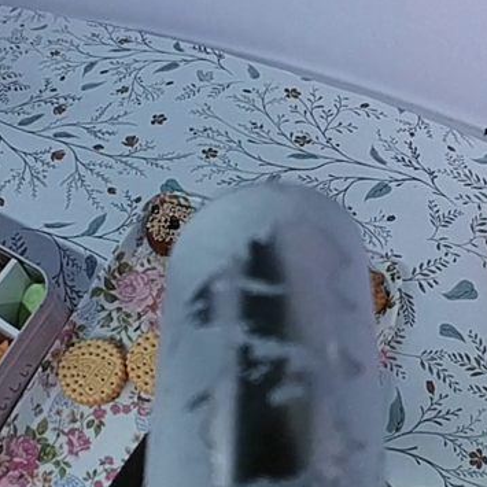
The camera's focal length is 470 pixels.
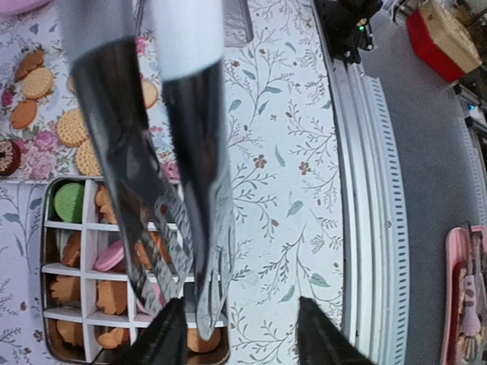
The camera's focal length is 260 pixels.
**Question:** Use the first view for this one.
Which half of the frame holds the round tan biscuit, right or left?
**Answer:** Left.

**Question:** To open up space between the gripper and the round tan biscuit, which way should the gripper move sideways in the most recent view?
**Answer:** Right.

